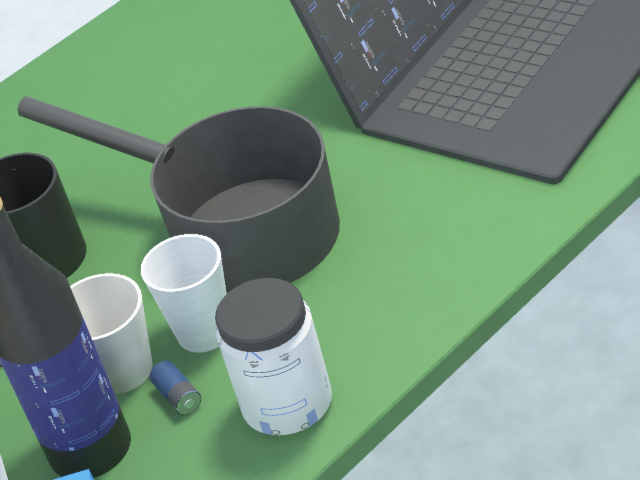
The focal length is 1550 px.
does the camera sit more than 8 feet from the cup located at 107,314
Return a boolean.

false

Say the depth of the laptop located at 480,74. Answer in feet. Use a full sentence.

The distance between the camera and the laptop located at 480,74 comes out to 5.4 feet.

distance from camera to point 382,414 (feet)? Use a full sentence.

Point 382,414 is at a depth of 4.4 feet.

